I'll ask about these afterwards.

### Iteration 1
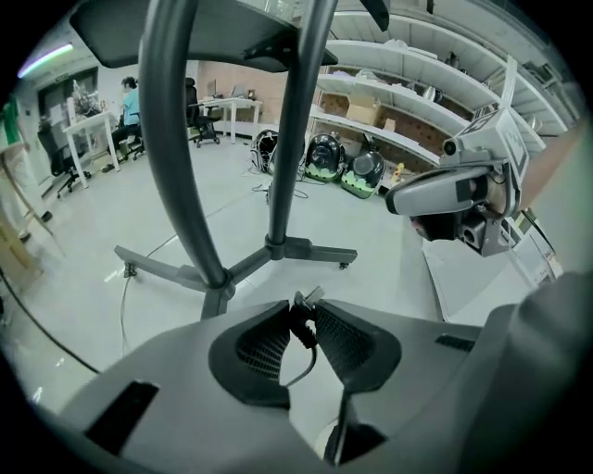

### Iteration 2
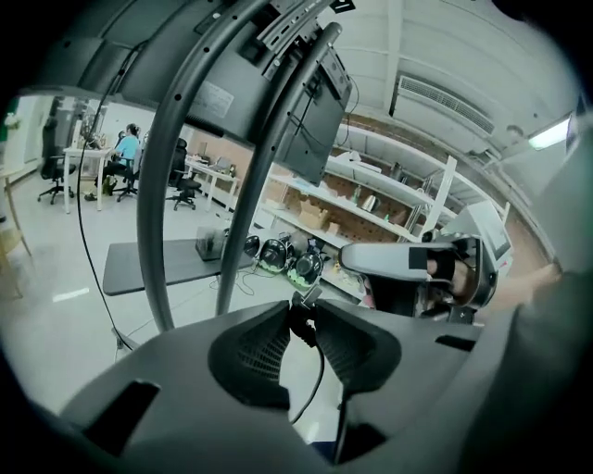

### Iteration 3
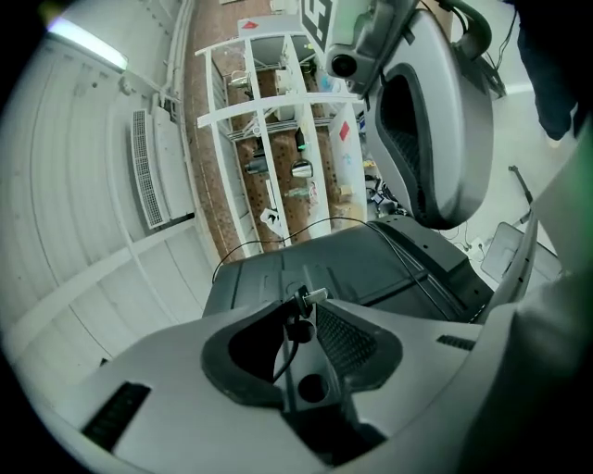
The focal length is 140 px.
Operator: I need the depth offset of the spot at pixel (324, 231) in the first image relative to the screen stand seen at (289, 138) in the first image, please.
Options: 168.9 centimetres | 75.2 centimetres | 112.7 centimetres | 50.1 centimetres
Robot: 50.1 centimetres
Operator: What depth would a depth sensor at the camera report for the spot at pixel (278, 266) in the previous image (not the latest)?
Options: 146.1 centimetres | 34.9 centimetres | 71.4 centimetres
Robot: 146.1 centimetres
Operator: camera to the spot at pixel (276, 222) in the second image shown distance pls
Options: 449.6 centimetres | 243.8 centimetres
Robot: 243.8 centimetres
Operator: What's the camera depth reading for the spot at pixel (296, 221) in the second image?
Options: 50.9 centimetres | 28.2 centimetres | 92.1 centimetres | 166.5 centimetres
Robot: 166.5 centimetres
